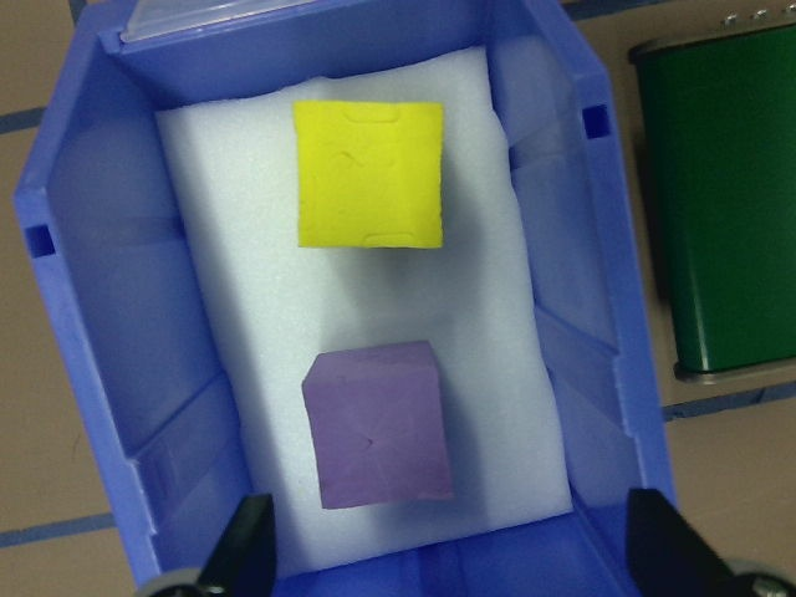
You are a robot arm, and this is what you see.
Could you tell me the width of the yellow block @ (x=367, y=173)?
About 6.0 centimetres across.

The purple block @ (x=377, y=425) to the yellow block @ (x=367, y=173), how far?
roughly 10.9 centimetres

Checking: how far is the yellow block @ (x=367, y=173) from my camera right now?
The camera is 23.9 centimetres from the yellow block @ (x=367, y=173).

